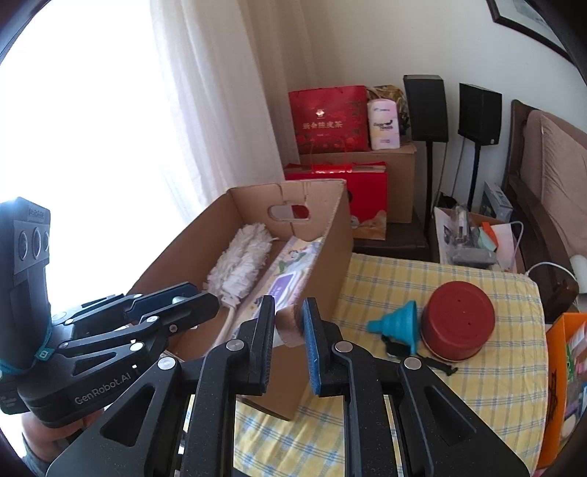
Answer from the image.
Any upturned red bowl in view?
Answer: Yep
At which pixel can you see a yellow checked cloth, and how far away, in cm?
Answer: (422, 279), 34 centimeters
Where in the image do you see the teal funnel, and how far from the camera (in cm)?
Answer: (396, 325), 25 centimeters
